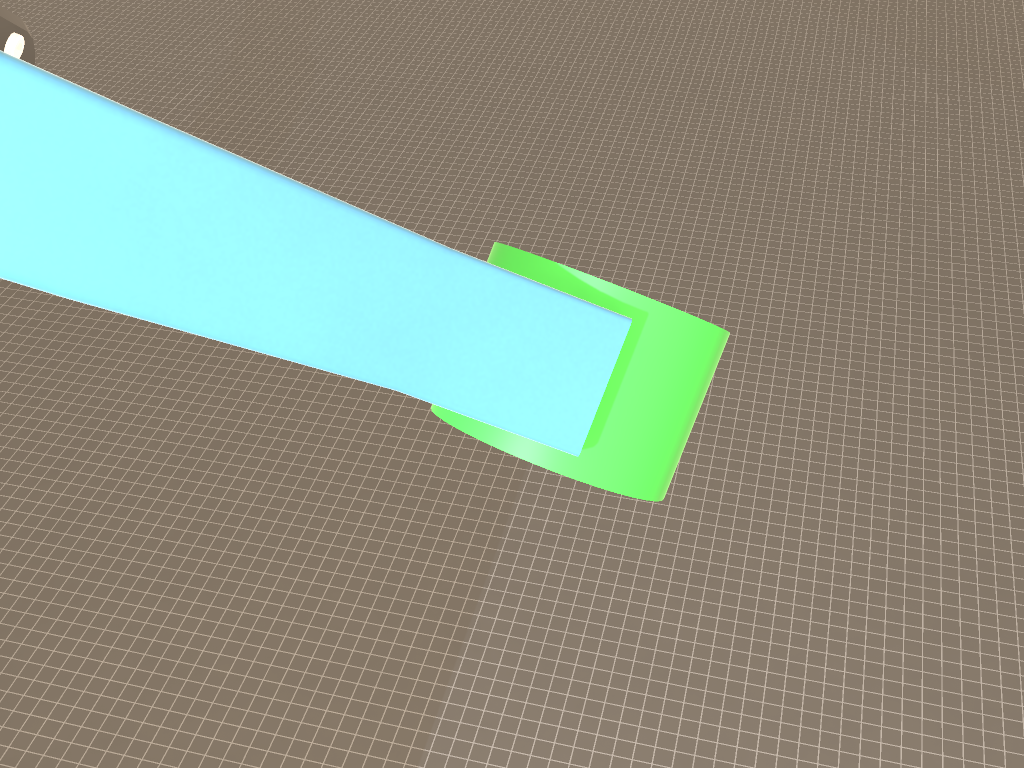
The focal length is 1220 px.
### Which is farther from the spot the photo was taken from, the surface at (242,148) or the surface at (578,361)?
surface at (242,148)

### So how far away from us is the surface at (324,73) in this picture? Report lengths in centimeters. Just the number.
237.9

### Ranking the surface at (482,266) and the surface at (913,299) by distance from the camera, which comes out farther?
surface at (913,299)

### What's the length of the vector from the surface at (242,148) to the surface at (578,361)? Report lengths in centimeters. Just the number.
207.6

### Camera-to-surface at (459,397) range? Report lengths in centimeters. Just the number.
17.8

